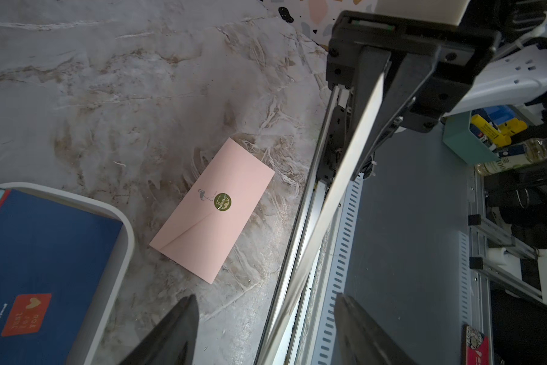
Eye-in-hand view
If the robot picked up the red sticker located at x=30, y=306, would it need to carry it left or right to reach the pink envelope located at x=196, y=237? right
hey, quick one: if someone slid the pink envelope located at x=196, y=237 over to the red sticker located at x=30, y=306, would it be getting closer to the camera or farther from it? closer
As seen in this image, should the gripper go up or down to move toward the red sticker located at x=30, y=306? down
